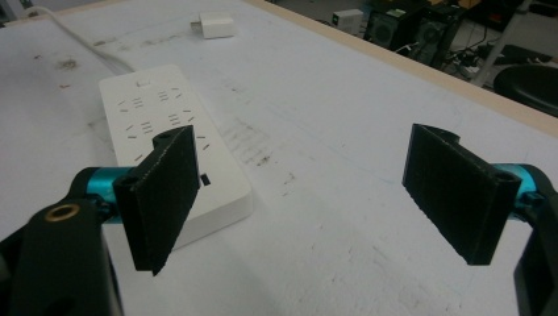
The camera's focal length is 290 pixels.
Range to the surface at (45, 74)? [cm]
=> Roughly 36.6 cm
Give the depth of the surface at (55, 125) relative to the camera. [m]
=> Roughly 0.301 m
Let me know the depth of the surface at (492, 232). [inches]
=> Roughly 3.0 in
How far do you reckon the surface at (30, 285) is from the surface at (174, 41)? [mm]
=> Roughly 460 mm
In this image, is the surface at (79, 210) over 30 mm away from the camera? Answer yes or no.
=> Yes
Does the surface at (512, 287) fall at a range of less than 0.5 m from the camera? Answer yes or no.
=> Yes
